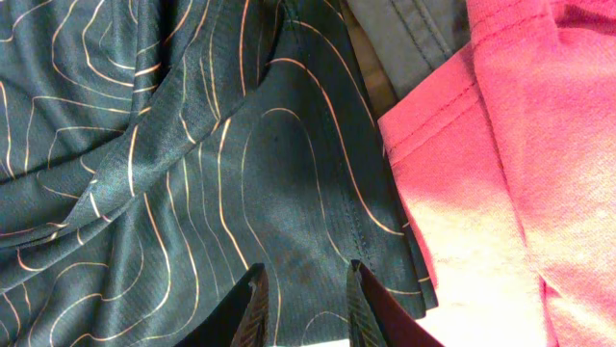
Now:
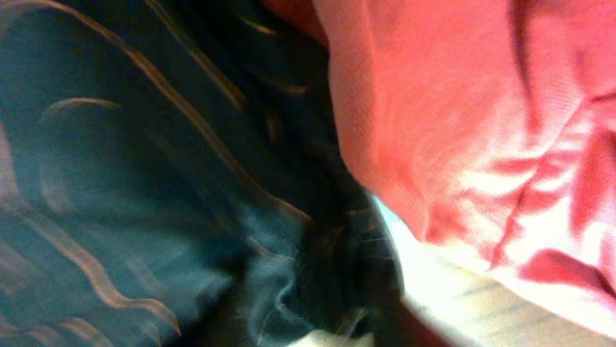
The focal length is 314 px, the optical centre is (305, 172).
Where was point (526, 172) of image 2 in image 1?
out of view
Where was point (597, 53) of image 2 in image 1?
out of view
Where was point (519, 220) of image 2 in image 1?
out of view
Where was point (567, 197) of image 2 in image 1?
out of view
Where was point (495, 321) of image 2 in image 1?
out of view
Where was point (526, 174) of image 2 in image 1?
out of view
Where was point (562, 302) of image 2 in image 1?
out of view
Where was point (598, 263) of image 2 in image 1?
out of view
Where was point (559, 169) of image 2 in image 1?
out of view
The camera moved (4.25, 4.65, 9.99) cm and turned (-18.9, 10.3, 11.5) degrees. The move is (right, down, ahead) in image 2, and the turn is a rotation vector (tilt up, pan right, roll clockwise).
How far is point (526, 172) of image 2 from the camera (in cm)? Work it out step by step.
Same point in image 1: out of view, so can't triangulate
Estimated depth ≈ 8.9 cm
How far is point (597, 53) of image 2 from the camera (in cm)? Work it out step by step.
Same point in image 1: out of view, so can't triangulate
Estimated depth ≈ 5.7 cm
